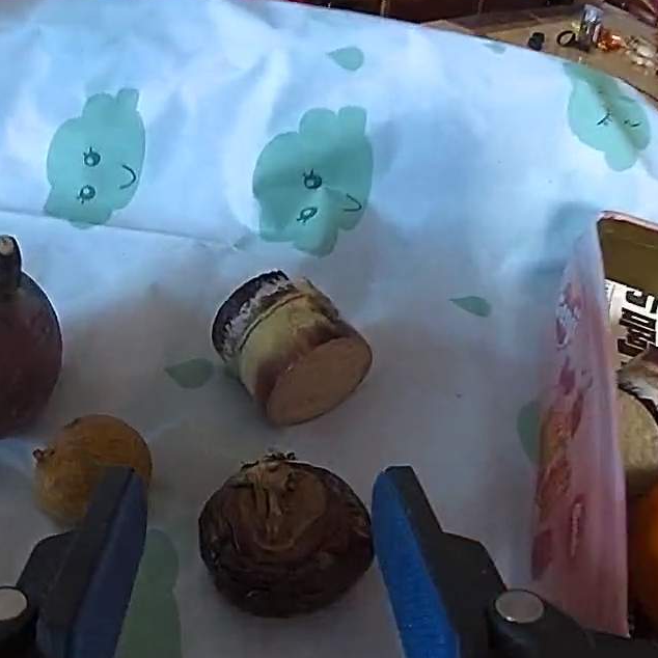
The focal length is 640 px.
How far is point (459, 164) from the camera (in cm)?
22.4
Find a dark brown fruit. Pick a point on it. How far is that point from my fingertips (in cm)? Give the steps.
Where the fingertips would meet: at (259, 494), depth: about 12.9 cm
Dark brown fruit: at (284, 539), depth: about 12.8 cm
Ahead = object depth - fingertip depth = 12.8 - 12.9 = -0.1 cm
Right of the fingertips: about 0.5 cm
Down from the fingertips: about 1.0 cm
Total distance = sqrt(ahead^2 + right^2 + down^2) = sqrt((-0.1)^2 + 0.5^2 + 1.0^2) = 1.1 cm
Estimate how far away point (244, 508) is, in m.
0.13
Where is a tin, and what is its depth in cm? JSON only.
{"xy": [580, 425], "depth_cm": 13.7}
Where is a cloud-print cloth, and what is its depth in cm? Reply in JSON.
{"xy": [144, 165], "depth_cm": 24.7}
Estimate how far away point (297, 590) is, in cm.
12.4
